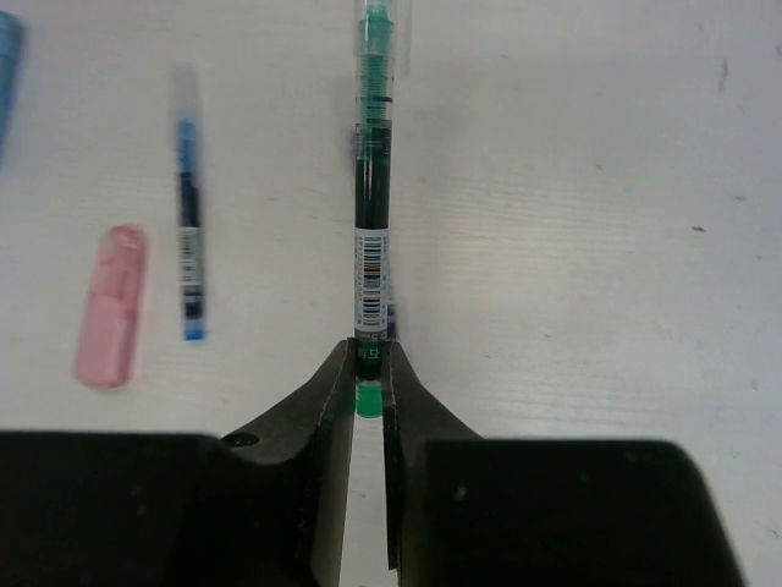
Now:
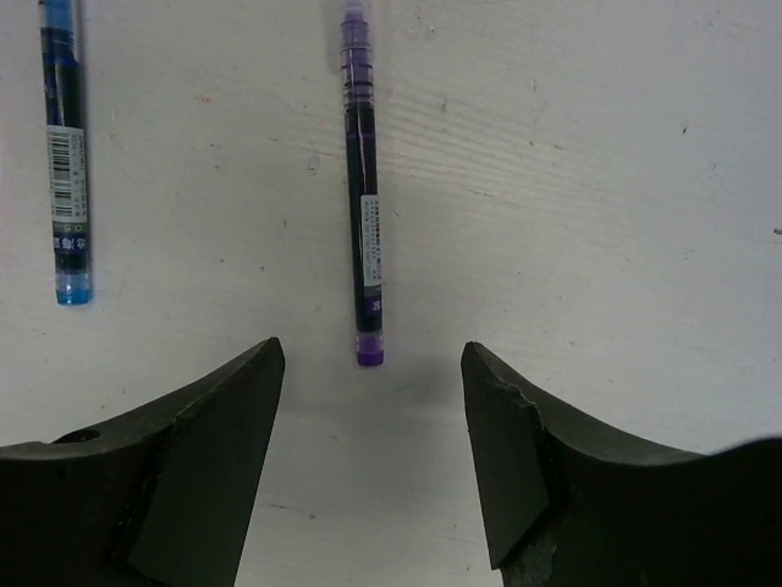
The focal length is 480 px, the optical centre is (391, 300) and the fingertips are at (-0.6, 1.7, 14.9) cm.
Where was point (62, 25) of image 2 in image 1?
[187, 168]
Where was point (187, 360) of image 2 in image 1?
[264, 376]
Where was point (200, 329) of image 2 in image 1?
[273, 352]
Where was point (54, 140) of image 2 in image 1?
[184, 236]
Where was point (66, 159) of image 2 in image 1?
[190, 246]
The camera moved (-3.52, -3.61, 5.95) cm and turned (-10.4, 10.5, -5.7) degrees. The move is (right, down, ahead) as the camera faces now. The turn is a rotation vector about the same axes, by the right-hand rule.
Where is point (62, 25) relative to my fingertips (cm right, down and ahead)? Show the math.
Same point in image 1: (187, 168)
Lens distortion: small, but the shift is too small to rely on once the turn is undone
Depth ≈ 14.3 cm
Right of the camera = (x − centre x) × depth / focal length = (62 − 391) × 14.3 / 480 = -9.8 cm
Down from the camera = (y − centre y) × depth / focal length = (25 − 300) × 14.3 / 480 = -8.2 cm
Offset = (right, down, depth) − fingertips = (-9.8, -8.2, 14.3) − (-0.6, 1.7, 14.9) = (-9.2, -9.9, -0.6) cm
If I closed now, would that point be between the fingertips? no
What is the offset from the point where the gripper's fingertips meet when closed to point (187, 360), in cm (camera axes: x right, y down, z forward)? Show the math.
Same point in image 1: (264, 376)
Lens distortion: small
Corrected for the turn = (264, 376) rotated by (10.4, -10.5, 5.7) degrees = (163, 272)
Parallax in y = 272 − 360 = -88 px
Pixels from centre = 272 − 300 = -28 px
Depth = (focal length × move down − pixels from centre × move ahead) / parallax = (480 × (-3.61) − (-28) × 5.95) / (-88) = (-1732.8 − (-166.6)) / (-88) = -1566.2 / (-88) = 17.8 cm
Right of the camera = (x − centre x) × depth / focal length = (187 − 391) × 17.8 / 480 = -7.6 cm
Down from the camera = (y − centre y) × depth / focal length = (360 − 300) × 17.8 / 480 = 2.2 cm
Offset = (right, down, depth) − fingertips = (-7.6, 2.2, 17.8) − (-0.6, 1.7, 14.9) = (-7.0, 0.5, 2.9) cm
If I closed now, would that point be between the fingertips? no
